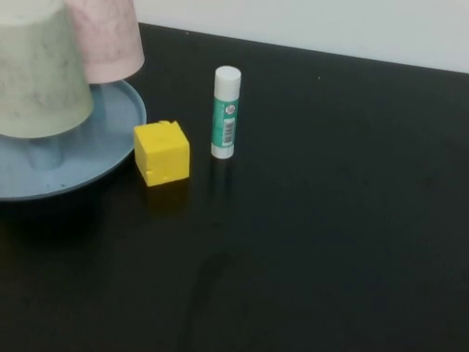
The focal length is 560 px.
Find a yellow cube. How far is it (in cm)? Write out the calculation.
Pixel: (162, 146)
Opposite edges: (156, 123), (168, 181)
Size in pixels = √((168 - 156)² + (181 - 123)²) = 59 px
True size ≈ 4.1 cm
Depth = focal length · true size / size in pixels = 560 · 4.1 / 59 = 38.9 cm
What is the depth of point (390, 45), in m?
0.549
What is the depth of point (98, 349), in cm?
29.0
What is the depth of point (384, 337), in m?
0.322
